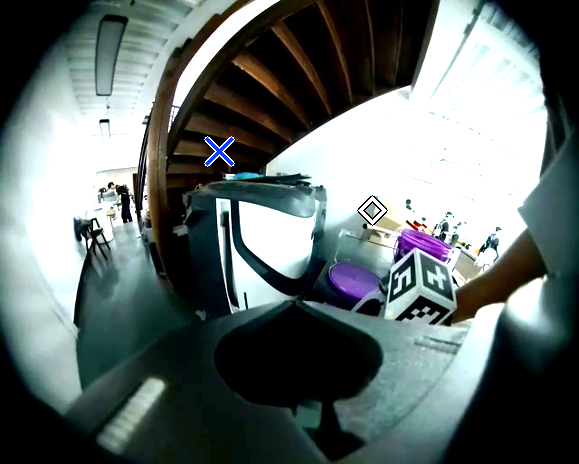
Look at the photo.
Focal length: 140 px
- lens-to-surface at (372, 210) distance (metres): 1.42
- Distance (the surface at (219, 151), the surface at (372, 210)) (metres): 1.77
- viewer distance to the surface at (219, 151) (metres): 1.17
